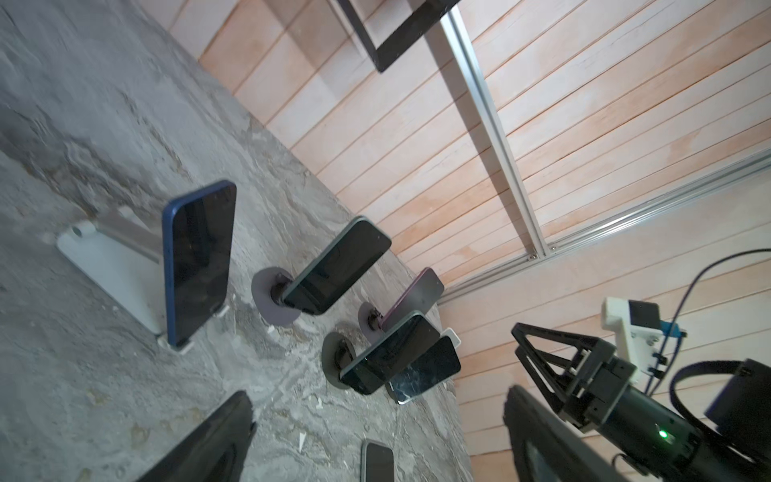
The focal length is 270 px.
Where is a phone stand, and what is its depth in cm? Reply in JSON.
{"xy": [271, 280], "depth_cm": 39.5}
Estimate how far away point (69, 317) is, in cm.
21.4
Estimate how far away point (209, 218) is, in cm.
22.2
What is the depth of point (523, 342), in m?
0.301
